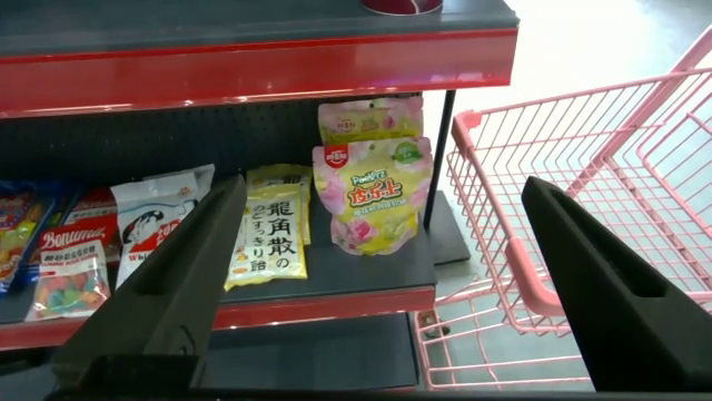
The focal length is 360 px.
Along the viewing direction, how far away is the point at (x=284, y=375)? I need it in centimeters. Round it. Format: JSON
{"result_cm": 86}
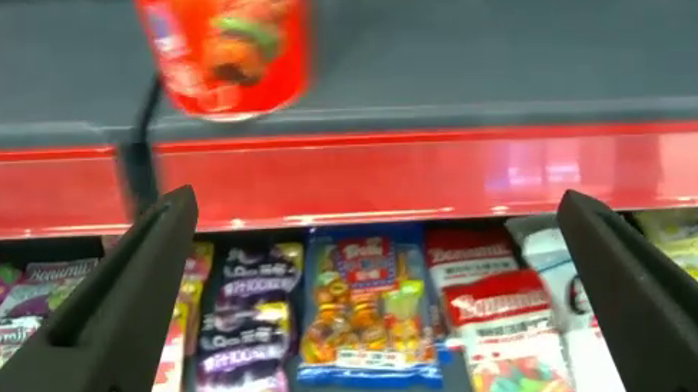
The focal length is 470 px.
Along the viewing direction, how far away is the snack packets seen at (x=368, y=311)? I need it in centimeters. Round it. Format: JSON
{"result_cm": 55}
